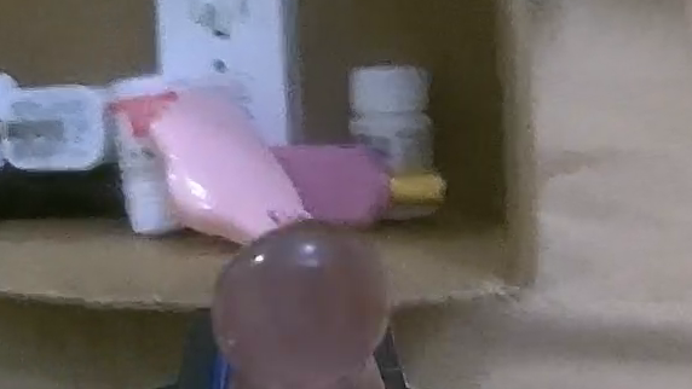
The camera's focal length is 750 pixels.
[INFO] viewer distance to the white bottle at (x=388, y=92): 21.3cm
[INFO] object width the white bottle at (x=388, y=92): 2.3cm
